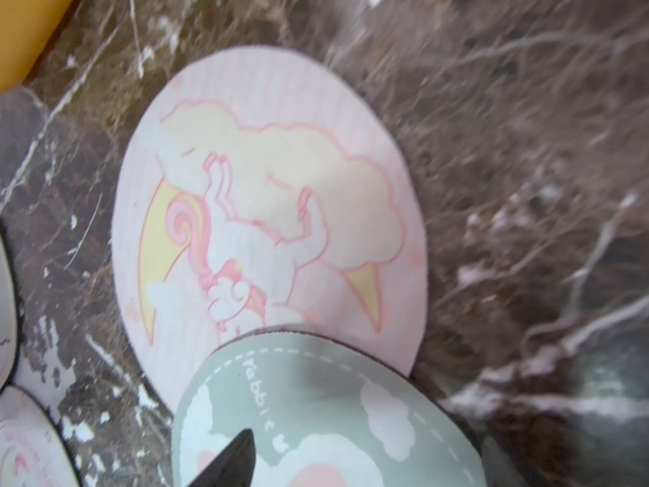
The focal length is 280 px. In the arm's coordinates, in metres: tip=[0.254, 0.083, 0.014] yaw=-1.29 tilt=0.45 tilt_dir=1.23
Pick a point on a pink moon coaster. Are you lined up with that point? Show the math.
Pink moon coaster: at (271, 197)
Spot straight below the gripper: (391, 393)
Error right in the picture ≈ -0.059 m
Error up in the picture ≈ 0.066 m
Picture right, in the arm's axes = (cos(yaw), sin(yaw)) = (cos(-1.29), sin(-1.29)) = (0.277, -0.961)
Picture up, in the arm's axes = (-sin(yaw), cos(yaw)) = (0.961, 0.277)
Move = error right * picture right + error up * picture up = -0.059 * (0.277, -0.961) + 0.066 * (0.961, 0.277) = (0.047, 0.075) m
Goal = tip + move = (0.254, 0.083) + (0.047, 0.075) = (0.301, 0.158) m
Distance to move = sqrt(0.047^2 + 0.075^2) = 0.089 m
Lined up (within 0.02 m)? 0.089 >= 0.02, so no
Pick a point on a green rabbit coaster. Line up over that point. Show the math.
Green rabbit coaster: at (314, 395)
Spot straight below the gripper: (391, 393)
Error right in the picture ≈ -0.033 m
Error up in the picture ≈ -0.008 m
Picture right, in the arm's axes = (cos(yaw), sin(yaw)) = (cos(-1.29), sin(-1.29)) = (0.277, -0.961)
Picture up, in the arm's axes = (-sin(yaw), cos(yaw)) = (0.961, 0.277)
Move = error right * picture right + error up * picture up = -0.033 * (0.277, -0.961) + (-0.008) * (0.961, 0.277) = (-0.017, 0.029) m
Goal = tip + move = (0.254, 0.083) + (-0.017, 0.029) = (0.237, 0.112) m
Distance to move = sqrt((-0.017)^2 + 0.029^2) = 0.034 m
Lined up before moving (within 0.02 m)? 0.034 >= 0.02, so no
